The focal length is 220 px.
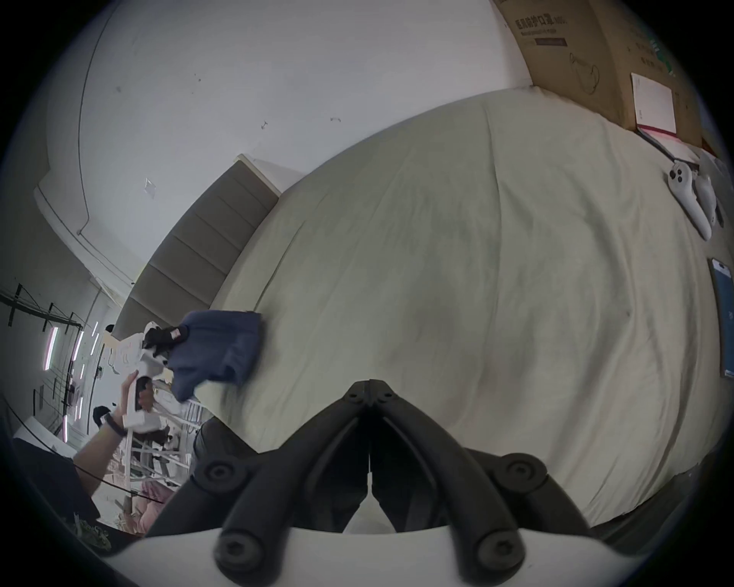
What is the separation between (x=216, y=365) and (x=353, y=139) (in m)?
1.084

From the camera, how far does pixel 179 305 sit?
669 millimetres

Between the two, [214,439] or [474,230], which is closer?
[474,230]

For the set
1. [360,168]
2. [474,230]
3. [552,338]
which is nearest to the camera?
[552,338]

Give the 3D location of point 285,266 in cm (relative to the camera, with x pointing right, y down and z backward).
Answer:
(-19.0, -6.3, -48.4)

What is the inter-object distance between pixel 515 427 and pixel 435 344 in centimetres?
10.6

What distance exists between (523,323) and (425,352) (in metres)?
0.096

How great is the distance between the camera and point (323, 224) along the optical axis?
49.5 cm

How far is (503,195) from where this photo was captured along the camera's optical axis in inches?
9.49

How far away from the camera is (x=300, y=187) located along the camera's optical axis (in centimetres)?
94.7

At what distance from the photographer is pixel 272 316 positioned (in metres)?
0.396

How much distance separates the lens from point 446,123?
0.498 metres

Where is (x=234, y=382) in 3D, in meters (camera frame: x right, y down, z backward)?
(-0.251, 0.168, -0.339)

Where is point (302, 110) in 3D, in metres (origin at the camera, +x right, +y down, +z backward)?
(-0.310, -0.892, -0.777)

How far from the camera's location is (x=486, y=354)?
164 mm

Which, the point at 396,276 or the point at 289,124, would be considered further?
the point at 289,124

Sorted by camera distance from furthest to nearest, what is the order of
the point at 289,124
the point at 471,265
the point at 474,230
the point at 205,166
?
1. the point at 205,166
2. the point at 289,124
3. the point at 474,230
4. the point at 471,265

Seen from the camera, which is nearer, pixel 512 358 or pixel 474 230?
pixel 512 358

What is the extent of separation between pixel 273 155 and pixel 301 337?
46.72 inches

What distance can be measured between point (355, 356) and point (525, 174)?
0.354 m

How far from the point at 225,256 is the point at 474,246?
1032 millimetres

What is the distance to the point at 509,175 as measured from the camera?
0.253 m

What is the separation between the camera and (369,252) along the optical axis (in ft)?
1.079
